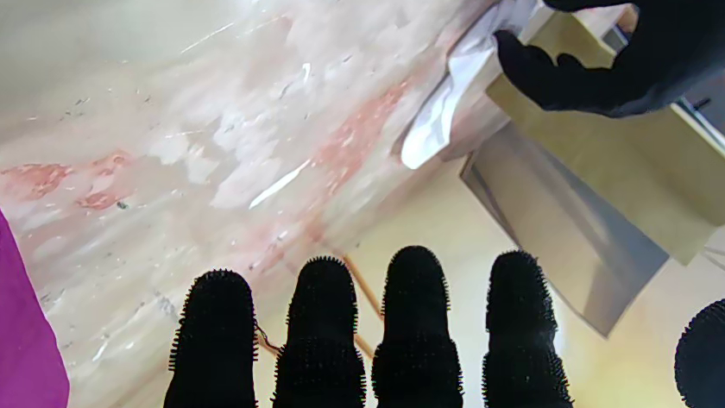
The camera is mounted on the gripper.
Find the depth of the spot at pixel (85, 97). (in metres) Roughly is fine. 0.14 m
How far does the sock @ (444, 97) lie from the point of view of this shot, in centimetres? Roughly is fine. 39 cm
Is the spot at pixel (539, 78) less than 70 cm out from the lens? yes
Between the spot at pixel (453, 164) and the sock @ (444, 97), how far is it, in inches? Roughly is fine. 15 in
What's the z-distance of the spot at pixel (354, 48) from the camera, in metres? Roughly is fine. 0.22 m
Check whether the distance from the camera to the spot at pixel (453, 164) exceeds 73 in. no
